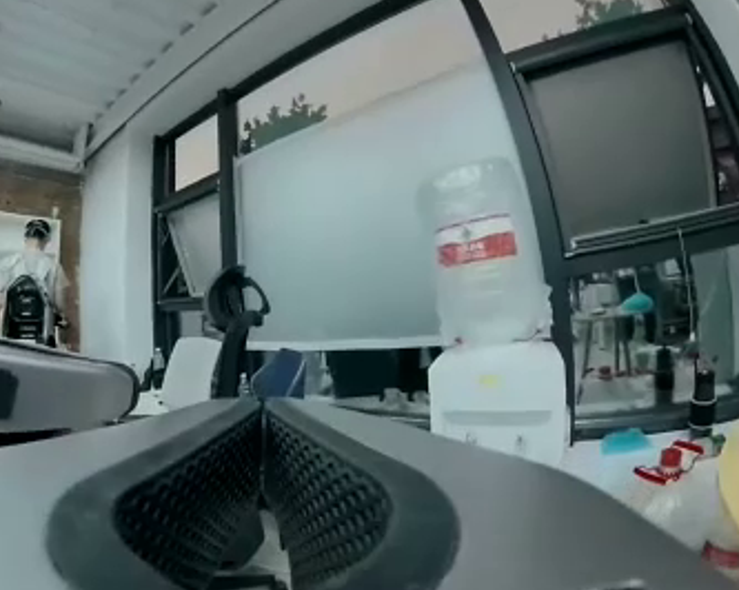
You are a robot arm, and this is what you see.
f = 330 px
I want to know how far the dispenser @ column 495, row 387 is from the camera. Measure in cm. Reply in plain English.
The depth of the dispenser @ column 495, row 387 is 75.6 cm.

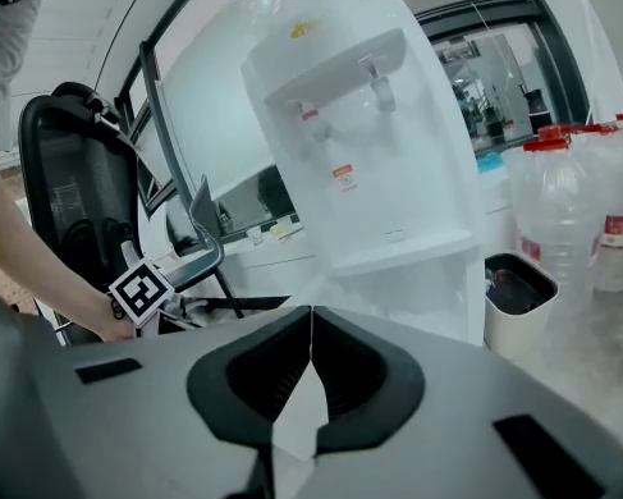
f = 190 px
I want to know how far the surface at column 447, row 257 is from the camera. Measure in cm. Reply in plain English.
The depth of the surface at column 447, row 257 is 33.6 cm.

